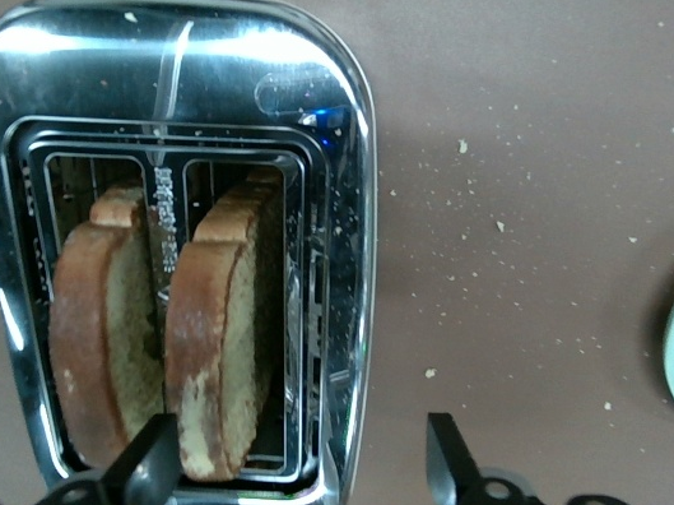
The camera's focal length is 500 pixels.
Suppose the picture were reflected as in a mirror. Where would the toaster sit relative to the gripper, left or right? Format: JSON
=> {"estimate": "right"}
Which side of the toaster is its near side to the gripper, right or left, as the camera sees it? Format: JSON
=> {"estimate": "right"}
